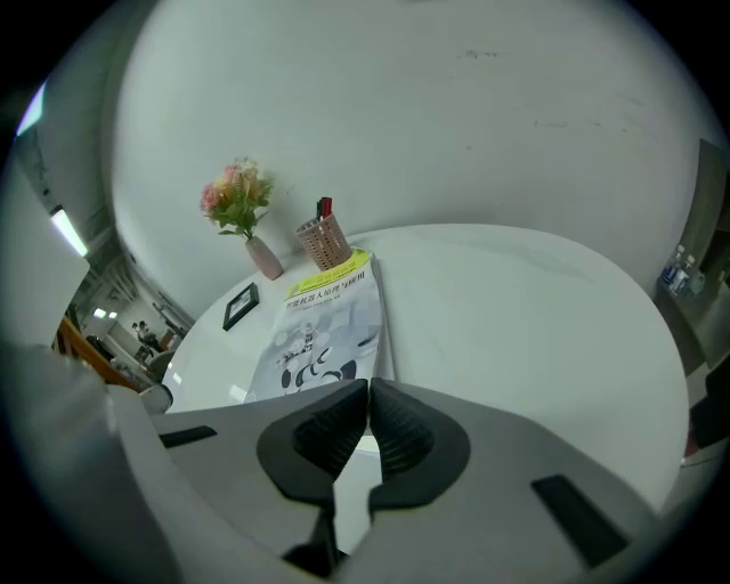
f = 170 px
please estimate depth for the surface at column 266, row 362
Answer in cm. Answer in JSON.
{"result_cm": 20.5}

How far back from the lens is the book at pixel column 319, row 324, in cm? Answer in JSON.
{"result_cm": 22.1}

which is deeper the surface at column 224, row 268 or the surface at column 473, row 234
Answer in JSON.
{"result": "surface at column 224, row 268"}

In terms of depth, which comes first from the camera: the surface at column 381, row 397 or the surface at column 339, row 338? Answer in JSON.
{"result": "surface at column 381, row 397"}

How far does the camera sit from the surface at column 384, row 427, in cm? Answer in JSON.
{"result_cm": 7.8}

